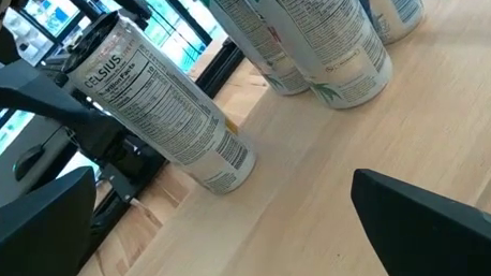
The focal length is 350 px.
Q: how long the can @ (118, 68) in real life
Use mm.
A: About 162 mm
Q: How broad is the can @ (118, 68)? Use mm.
A: About 53 mm
Q: Distance of the can @ (118, 68) relative to the black lid @ (99, 30)? Use mm.
A: About 32 mm
